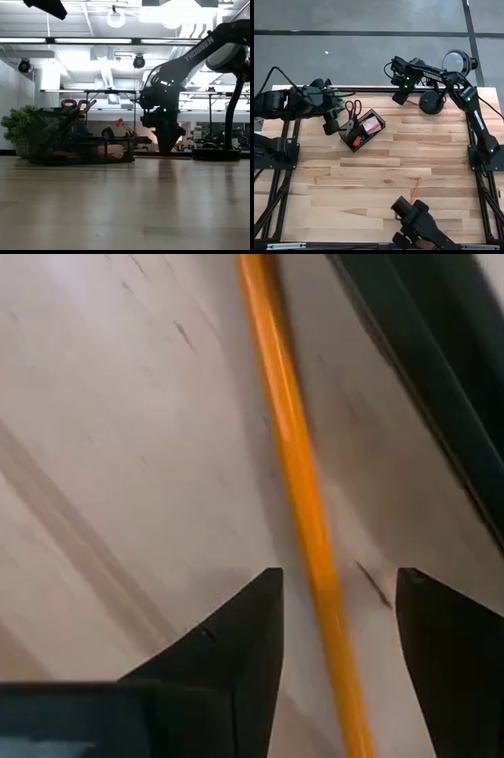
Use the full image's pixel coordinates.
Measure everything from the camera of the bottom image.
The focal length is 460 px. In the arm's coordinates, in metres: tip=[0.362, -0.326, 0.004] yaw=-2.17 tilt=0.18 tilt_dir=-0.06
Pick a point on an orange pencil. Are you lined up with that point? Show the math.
Orange pencil: pixel (294, 477)
Going straight down, the gripper lands at: (348, 574)
Gap right in the image ≈ -0.012 m
Gap up in the image ≈ 0.025 m
Image right, in the arm's axes = (cos(yaw), sin(yaw)) = (cos(-2.17), sin(-2.17)) = (-0.564, -0.826)
Image up, in the arm's axes = (-sin(yaw), cos(yaw)) = (0.826, -0.564)
Move = gap right * image right + gap up * image up = -0.012 * (-0.564, -0.826) + 0.025 * (0.826, -0.564) = (0.027, -0.004) m
Goal = tip + move = (0.362, -0.326) + (0.027, -0.004) = (0.389, -0.330) m
Distance to move = sqrt(0.027^2 + (-0.004)^2) = 0.027 m
Lined up (within 0.02 m)? 0.027 >= 0.02, so no
